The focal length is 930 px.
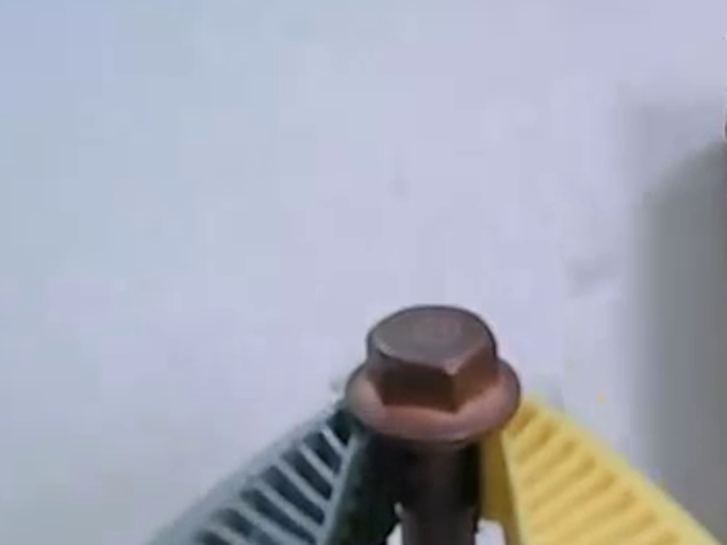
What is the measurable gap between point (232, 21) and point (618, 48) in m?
0.168

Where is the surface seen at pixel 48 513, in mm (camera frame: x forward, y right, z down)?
(301, -95, 73)

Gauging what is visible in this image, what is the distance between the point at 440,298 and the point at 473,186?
46mm

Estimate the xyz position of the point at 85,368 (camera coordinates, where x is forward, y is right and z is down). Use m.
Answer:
(0.328, -0.093, 0.032)

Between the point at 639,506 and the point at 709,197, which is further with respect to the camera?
the point at 709,197

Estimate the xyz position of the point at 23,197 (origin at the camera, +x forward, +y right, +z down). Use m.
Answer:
(0.383, -0.132, -0.030)

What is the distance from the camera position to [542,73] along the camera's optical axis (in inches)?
13.52

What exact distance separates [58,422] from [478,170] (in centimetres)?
16.3

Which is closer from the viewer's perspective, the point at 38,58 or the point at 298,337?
the point at 298,337

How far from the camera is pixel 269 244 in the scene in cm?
33.6

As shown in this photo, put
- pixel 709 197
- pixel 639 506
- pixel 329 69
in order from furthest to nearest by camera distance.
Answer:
pixel 329 69, pixel 709 197, pixel 639 506

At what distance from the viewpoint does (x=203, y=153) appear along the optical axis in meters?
0.370

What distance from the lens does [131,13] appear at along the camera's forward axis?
1.409 feet

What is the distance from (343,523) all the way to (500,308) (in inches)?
7.75

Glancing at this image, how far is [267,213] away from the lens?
0.344 m

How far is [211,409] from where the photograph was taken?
0.998ft

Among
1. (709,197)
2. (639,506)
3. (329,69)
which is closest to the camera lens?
(639,506)

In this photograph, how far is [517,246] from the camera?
0.305 metres

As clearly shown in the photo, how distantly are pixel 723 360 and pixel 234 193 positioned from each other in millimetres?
186

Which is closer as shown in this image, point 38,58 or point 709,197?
point 709,197

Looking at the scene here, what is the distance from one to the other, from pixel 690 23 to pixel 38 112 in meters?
0.269

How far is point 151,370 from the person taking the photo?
1.048ft

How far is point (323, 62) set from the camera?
0.380 m
